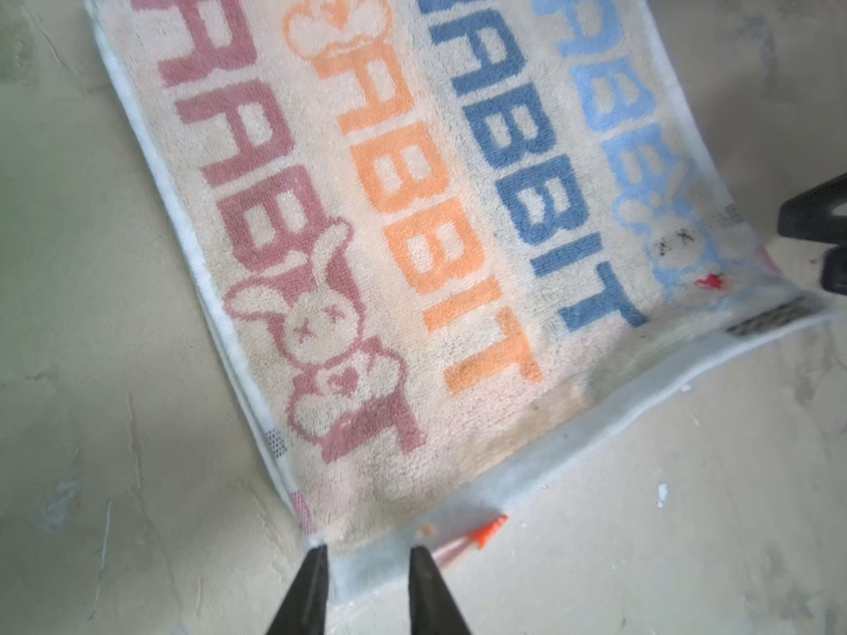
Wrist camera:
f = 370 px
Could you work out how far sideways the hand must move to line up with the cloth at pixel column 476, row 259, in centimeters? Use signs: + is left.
-5
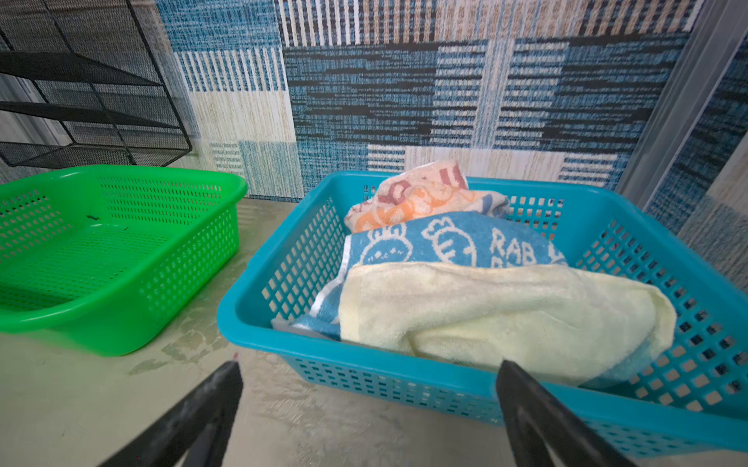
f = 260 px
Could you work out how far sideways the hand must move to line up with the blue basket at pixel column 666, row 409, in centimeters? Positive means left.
-14
